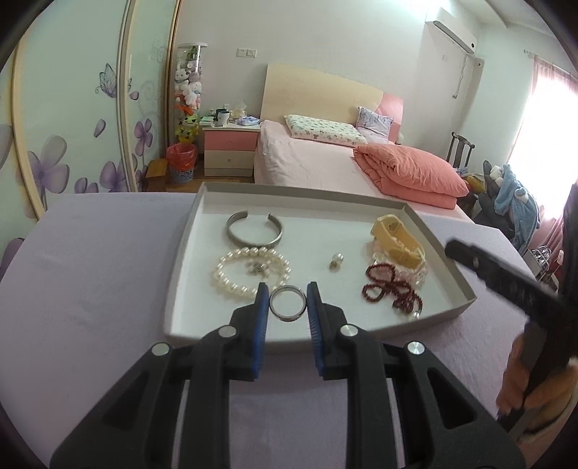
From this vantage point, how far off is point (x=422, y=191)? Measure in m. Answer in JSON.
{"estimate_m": 1.12}
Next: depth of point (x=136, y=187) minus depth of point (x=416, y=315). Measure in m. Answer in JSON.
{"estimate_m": 1.00}
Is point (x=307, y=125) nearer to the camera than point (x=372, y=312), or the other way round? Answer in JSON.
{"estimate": "point (x=372, y=312)"}
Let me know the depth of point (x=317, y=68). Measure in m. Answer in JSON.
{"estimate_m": 1.62}
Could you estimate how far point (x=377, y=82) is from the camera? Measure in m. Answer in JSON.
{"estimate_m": 1.75}
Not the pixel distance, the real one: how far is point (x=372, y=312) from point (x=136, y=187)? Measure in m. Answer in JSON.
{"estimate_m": 1.54}
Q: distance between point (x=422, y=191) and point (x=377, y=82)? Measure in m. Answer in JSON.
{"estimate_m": 1.46}
